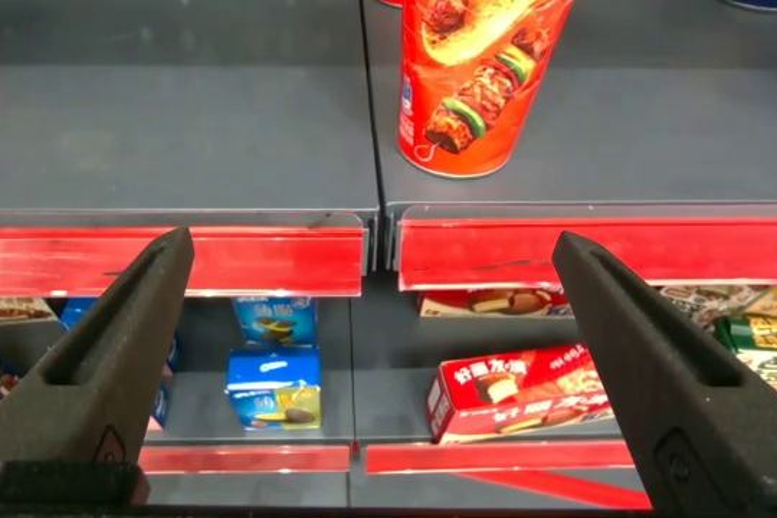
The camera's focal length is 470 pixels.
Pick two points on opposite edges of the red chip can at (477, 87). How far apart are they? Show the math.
Real size ≈ 6.4 cm
Endpoints: (401, 84), (536, 90)
Size in the image = √((536 - 401)² + (90 - 84)²) = 135 px
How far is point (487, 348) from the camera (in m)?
0.619
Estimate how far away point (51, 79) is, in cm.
32.0
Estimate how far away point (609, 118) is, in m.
0.288
